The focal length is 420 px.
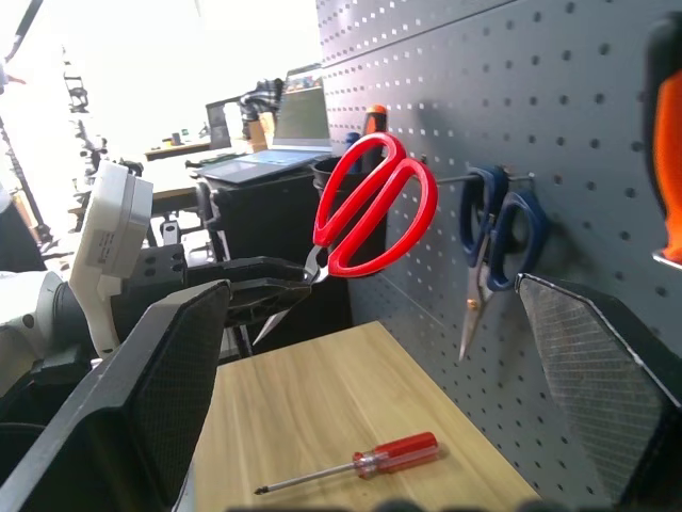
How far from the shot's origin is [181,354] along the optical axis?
0.249ft

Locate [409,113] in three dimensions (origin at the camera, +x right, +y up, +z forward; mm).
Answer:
(76, 140, 414)

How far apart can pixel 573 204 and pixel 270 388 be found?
0.42 m

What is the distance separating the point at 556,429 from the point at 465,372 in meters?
0.12

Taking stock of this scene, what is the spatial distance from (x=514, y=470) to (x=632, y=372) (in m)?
0.37

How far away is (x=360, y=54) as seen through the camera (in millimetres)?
501

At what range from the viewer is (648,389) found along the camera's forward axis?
0.06 metres

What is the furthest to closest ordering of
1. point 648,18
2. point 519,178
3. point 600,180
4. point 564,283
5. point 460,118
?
point 460,118 → point 519,178 → point 600,180 → point 648,18 → point 564,283

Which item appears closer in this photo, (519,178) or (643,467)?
(643,467)

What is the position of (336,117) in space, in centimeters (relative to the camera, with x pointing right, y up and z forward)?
(0.6, 20.9, 63.8)

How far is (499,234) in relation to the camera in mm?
285

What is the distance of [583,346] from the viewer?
0.08 m

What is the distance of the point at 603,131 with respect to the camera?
0.714 ft

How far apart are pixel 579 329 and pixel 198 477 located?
44.6cm

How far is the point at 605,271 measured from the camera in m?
0.23

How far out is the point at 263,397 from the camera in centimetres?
52.7

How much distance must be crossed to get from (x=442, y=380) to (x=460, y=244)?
0.19 meters

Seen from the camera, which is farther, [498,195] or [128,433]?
[498,195]

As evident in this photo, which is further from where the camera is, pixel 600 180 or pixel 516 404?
pixel 516 404

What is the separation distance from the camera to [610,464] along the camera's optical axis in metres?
0.07

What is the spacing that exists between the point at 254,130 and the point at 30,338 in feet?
4.38

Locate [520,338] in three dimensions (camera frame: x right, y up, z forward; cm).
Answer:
(14.6, -6.4, 32.4)

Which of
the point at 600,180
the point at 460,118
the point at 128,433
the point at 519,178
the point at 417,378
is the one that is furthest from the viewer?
the point at 417,378
